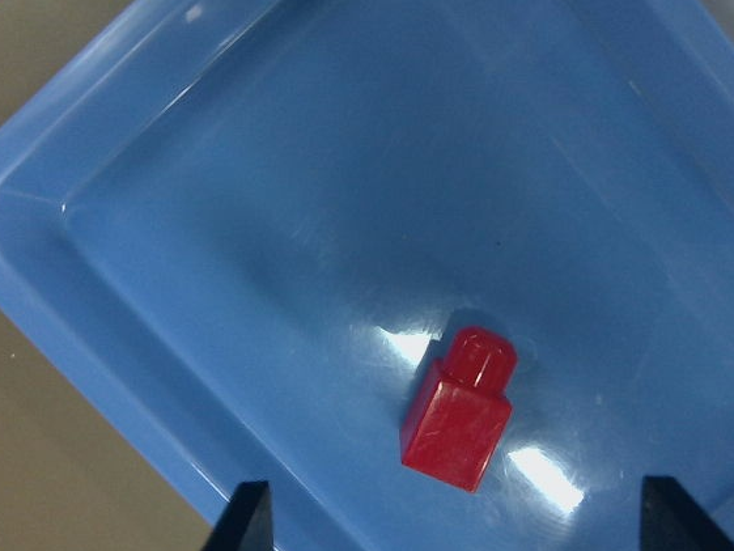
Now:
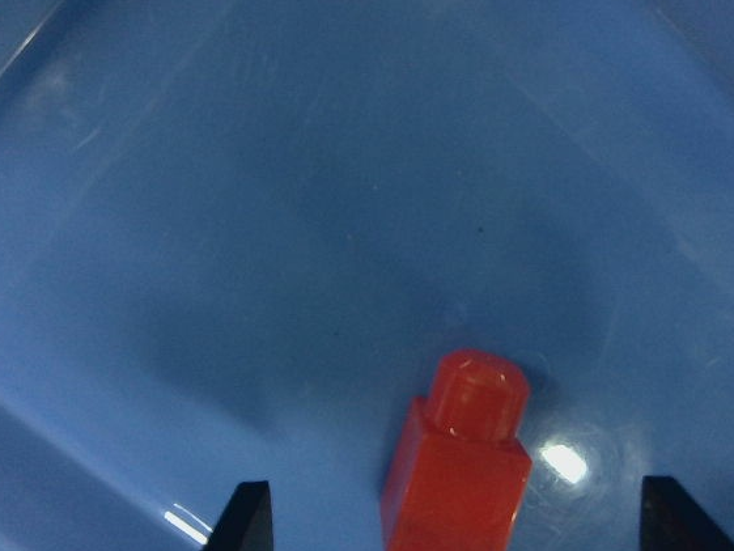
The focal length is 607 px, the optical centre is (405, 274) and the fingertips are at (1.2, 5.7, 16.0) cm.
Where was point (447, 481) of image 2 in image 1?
[451, 412]
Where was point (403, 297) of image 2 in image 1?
[436, 284]
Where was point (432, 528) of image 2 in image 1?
[436, 443]
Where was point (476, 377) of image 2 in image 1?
[481, 344]
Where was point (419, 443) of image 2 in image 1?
[434, 384]
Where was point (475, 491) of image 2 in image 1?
[470, 422]
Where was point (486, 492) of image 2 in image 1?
[477, 424]
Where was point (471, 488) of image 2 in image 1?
[467, 420]
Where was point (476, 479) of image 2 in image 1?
[472, 414]
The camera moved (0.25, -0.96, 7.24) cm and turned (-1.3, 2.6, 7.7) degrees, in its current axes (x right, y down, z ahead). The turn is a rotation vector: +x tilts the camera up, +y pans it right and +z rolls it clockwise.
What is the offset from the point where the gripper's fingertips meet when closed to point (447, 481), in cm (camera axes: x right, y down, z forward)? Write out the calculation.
Match in image 1: (451, 412)
Lens distortion: small
Without the rotation = (451, 412) rotated by (1.3, -2.6, -7.7) degrees = (440, 392)
Shift in y = 392 - 481 = -89 px
Pixels from centre = 392 - 274 = 118 px
Depth = (focal length * move down - pixels from centre * move ahead) / shift = (607 * (-0.96) - 118 * 7.24) / (-89) = (-582.72 - 854.32) / (-89) = -1437.04 / (-89) = 16.1 cm
Right of the camera = (x - centre x) * depth / focal length = (447 - 405) * 16.1 / 607 = 1.1 cm
Down from the camera = (y - centre y) * depth / focal length = (481 - 274) * 16.1 / 607 = 5.5 cm
Offset = (right, down, depth) - fingertips = (1.1, 5.5, 16.1) - (1.2, 5.7, 16.0) = (-0.1, -0.2, 0.1) cm
If I closed now, would that point be between the fingertips? yes
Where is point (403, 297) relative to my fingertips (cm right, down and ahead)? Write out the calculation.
Match in image 1: (436, 284)
Lens distortion: small
Without the rotation = (436, 284) rotated by (1.3, -2.6, -7.7) degrees = (409, 268)
Shift in y = 268 - 297 = -29 px
Pixels from centre = 268 - 274 = -6 px
Depth = (focal length * move down - pixels from centre * move ahead) / shift = (607 * (-0.96) - (-6) * 7.24) / (-29) = (-582.72 - (-43.44)) / (-29) = -539.28 / (-29) = 18.6 cm
Right of the camera = (x - centre x) * depth / focal length = (403 - 405) * 18.6 / 607 = -0.1 cm
Down from the camera = (y - centre y) * depth / focal length = (297 - 274) * 18.6 / 607 = 0.7 cm
Offset = (right, down, depth) - fingertips = (-0.1, 0.7, 18.6) - (1.2, 5.7, 16.0) = (-1.3, -5.0, 2.6) cm
If I closed now, would that point be between the fingertips? no
